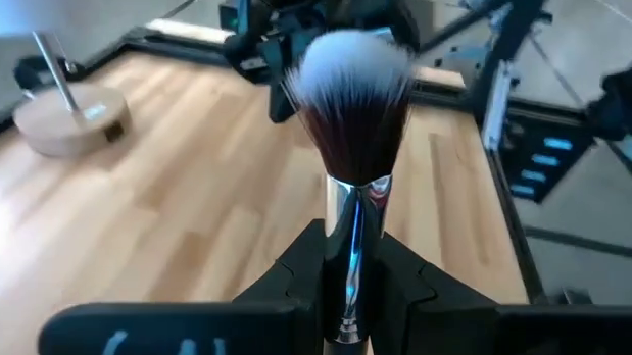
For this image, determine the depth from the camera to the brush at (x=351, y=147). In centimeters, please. Around 6.8 centimeters.
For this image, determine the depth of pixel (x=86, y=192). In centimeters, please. Around 41.2 centimeters.
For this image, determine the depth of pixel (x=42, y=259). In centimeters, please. Around 34.2 centimeters.
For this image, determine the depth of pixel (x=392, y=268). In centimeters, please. Around 7.3 centimeters.
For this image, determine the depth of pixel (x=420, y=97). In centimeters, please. Around 65.4 centimeters.
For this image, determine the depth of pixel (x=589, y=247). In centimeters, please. Around 163.2 centimeters.
